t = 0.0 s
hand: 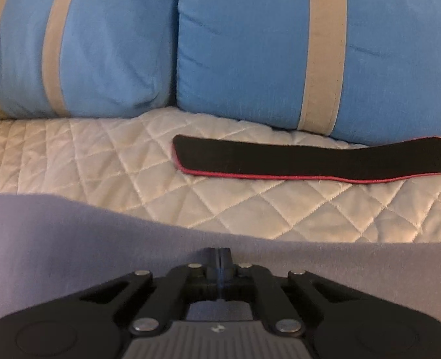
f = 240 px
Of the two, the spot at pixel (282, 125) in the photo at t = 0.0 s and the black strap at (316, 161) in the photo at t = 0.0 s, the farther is the spot at pixel (282, 125) in the photo at t = 0.0 s.
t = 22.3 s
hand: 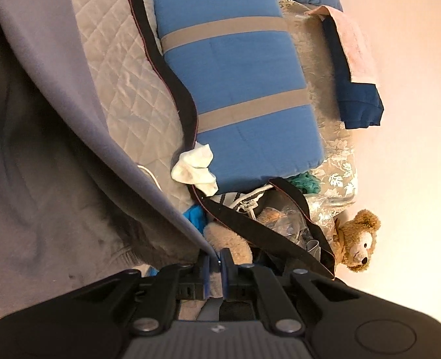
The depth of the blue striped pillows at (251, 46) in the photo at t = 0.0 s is 9.8 inches.
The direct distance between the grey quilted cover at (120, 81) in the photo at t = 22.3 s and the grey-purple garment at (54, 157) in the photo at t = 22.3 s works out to 8.7 inches.
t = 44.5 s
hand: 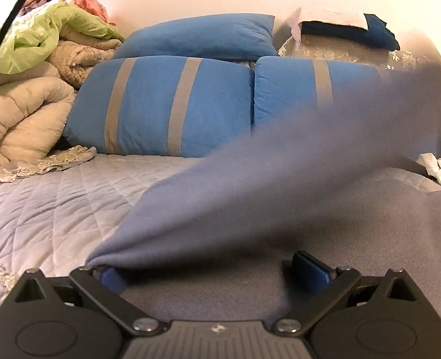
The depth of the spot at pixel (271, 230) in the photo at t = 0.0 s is 7.2 inches.
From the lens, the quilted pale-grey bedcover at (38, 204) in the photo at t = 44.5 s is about 9.5 inches away.
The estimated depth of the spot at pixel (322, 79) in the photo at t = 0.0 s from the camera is 9.5 inches.
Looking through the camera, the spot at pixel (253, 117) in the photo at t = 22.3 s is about 21.8 inches away.
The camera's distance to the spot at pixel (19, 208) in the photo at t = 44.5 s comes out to 8.8 inches.
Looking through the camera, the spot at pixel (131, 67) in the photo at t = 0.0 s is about 11.2 inches away.
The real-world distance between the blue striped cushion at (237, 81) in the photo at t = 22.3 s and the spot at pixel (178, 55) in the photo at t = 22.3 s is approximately 6.0 inches.
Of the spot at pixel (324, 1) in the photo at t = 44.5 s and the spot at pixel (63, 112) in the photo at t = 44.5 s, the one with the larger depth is the spot at pixel (324, 1) in the photo at t = 44.5 s.
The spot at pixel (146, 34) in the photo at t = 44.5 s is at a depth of 31.7 inches.
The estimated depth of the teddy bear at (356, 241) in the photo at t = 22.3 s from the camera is 29.8 inches.
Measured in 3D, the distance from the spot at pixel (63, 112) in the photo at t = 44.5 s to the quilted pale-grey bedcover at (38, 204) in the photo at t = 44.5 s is 20.3 inches.
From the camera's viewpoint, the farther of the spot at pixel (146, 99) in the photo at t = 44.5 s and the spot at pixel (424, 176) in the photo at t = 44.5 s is the spot at pixel (146, 99) in the photo at t = 44.5 s.
